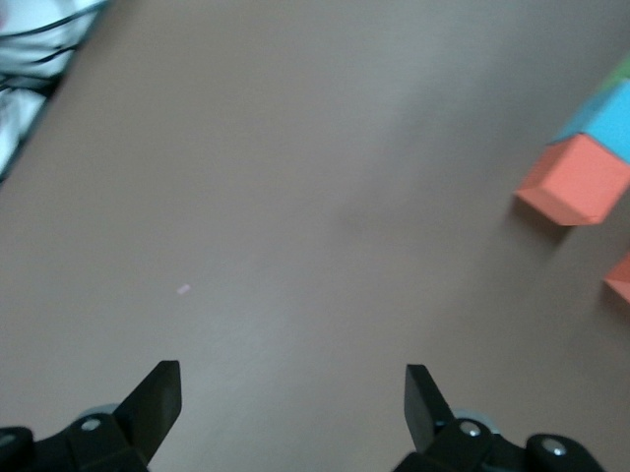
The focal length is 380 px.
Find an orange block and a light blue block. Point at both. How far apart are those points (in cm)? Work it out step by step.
Orange block: at (576, 182), depth: about 34.8 cm
Light blue block: at (602, 118), depth: about 34.8 cm
Gap in the image plane: about 6.4 cm
Depth gap = 34.8 - 34.8 = 0.0 cm
Total distance = sqrt(gap in the image plane^2 + depth gap^2) = sqrt(6.4^2 + 0.0^2) = 6.4 cm
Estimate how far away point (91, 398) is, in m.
0.453
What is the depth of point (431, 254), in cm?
41.8
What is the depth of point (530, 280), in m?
0.411
